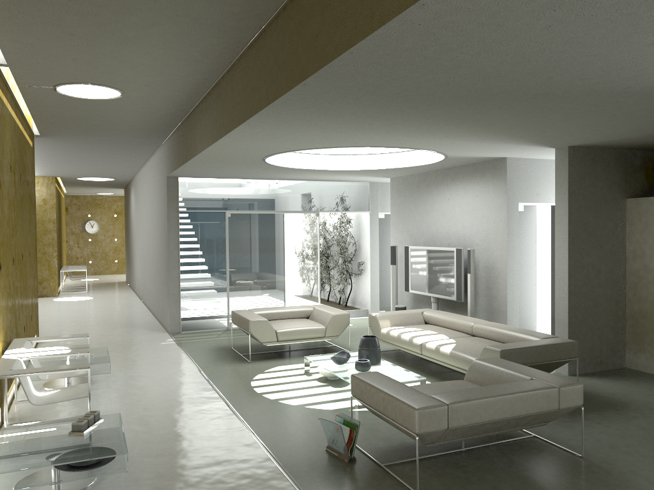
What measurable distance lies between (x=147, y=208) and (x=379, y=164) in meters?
6.22

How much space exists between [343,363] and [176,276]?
14.5ft

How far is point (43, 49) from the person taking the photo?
188 inches

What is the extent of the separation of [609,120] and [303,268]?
21.4 feet

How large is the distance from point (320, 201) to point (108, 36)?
6.60 m

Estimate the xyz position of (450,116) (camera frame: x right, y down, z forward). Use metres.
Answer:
(1.04, -1.09, 4.79)

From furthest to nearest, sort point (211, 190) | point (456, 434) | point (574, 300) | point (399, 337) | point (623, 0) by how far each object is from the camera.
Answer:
point (211, 190), point (399, 337), point (574, 300), point (456, 434), point (623, 0)

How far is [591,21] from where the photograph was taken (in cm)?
261

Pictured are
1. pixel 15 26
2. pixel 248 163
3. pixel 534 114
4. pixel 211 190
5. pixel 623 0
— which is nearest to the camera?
pixel 623 0

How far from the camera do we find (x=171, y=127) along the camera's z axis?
8437 millimetres

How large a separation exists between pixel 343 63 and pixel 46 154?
9762 millimetres

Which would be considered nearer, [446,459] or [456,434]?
[456,434]

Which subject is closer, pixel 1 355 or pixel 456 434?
pixel 456 434

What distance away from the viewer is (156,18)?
4115mm

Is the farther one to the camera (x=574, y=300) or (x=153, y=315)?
(x=153, y=315)

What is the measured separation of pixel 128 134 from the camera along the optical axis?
9.00 m

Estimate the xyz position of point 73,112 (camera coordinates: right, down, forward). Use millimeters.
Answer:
(-3269, -1706, 7293)

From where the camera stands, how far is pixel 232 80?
5.33 m

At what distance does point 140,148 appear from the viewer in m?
10.5

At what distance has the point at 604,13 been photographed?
2515 millimetres

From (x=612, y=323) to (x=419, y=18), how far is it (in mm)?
5714

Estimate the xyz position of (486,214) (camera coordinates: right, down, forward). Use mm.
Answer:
(2250, -436, 7966)

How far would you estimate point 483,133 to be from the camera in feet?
18.5
